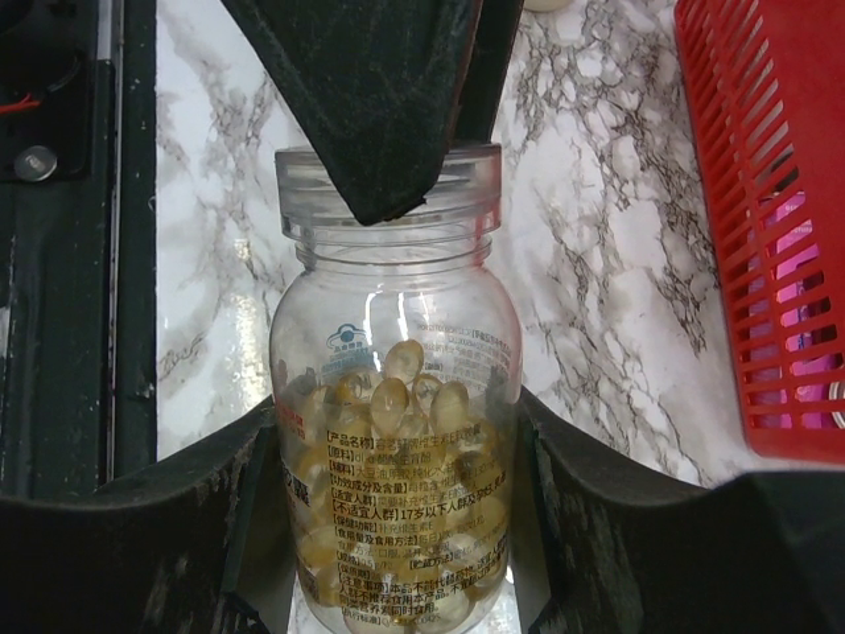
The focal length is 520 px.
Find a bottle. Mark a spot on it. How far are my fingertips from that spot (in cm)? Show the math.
Where the fingertips would meet: pixel (404, 388), depth ≈ 14.9 cm
Bottle: pixel (398, 337), depth ≈ 8.7 cm
Ahead = object depth - fingertip depth = 8.7 - 14.9 = -6.2 cm
Right of the fingertips ≈ 0.1 cm
Down from the fingertips ≈ -1.7 cm
Distance = √(ahead² + right² + down²) = √((-6.2)² + 0.1² + (-1.7)²) = 6.4 cm
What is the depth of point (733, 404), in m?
0.358
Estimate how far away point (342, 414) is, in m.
0.088
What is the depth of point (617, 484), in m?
0.072
